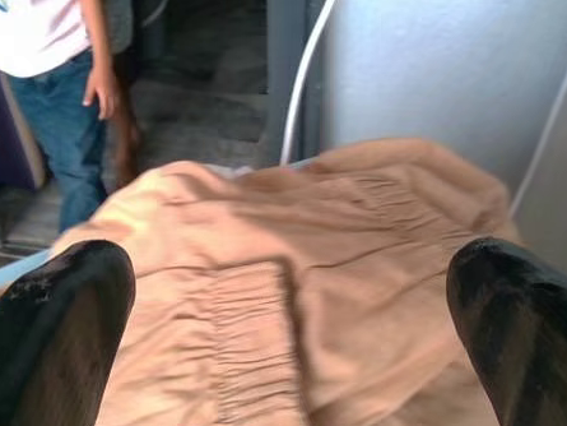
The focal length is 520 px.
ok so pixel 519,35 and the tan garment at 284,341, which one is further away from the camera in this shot pixel 519,35
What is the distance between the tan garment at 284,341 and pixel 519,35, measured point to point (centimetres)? 71.1
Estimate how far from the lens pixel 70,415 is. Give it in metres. 0.070
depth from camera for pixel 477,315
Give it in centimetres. 9.1
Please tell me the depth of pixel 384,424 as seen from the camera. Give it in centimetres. 20.4
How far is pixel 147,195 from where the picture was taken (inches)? 10.7
